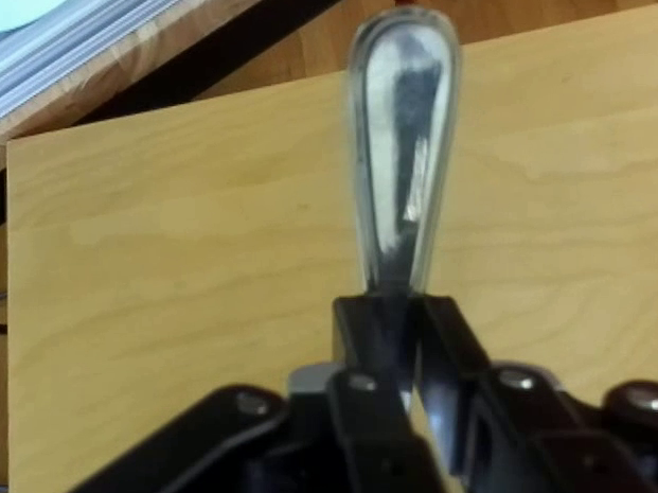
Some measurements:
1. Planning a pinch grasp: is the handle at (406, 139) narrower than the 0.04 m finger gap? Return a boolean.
True
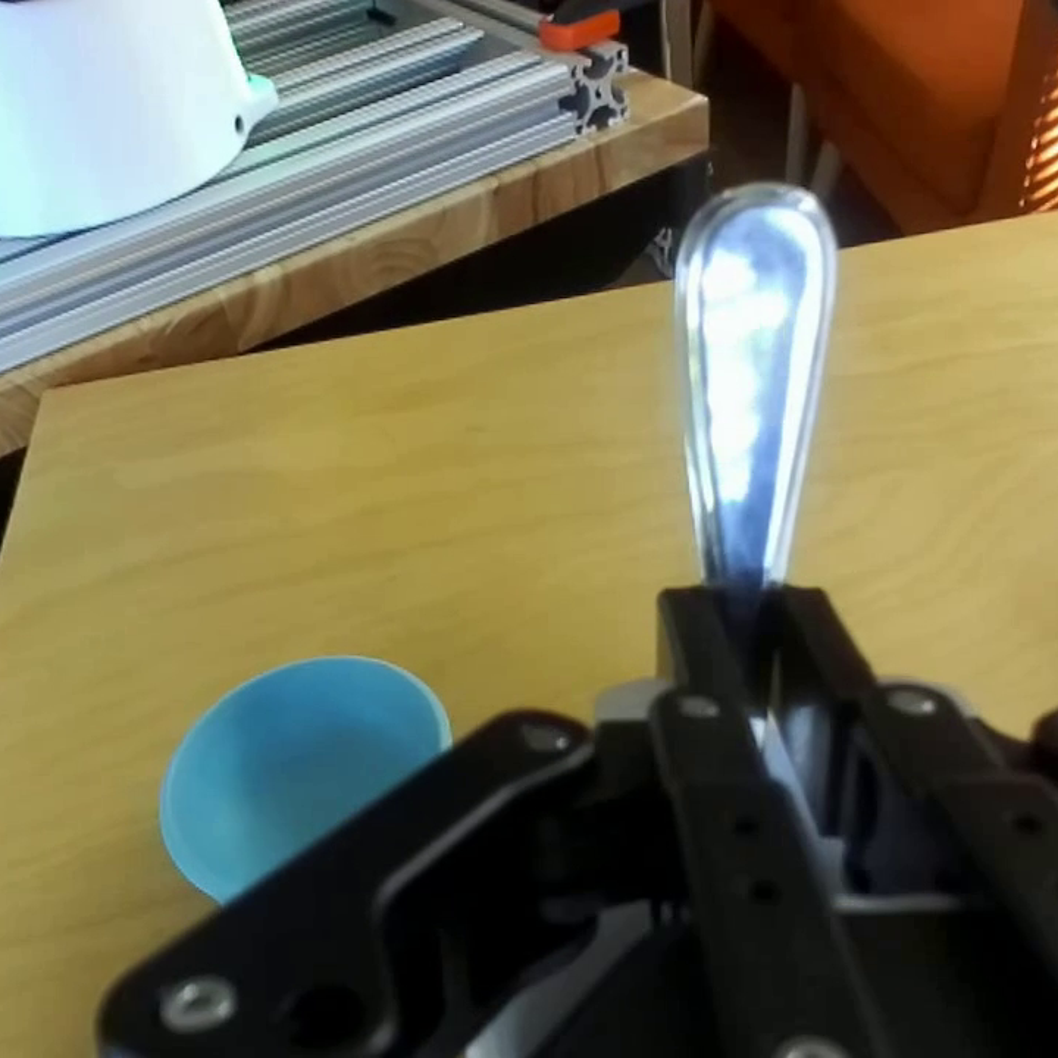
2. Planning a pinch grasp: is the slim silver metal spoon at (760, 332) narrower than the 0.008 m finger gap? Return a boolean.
False
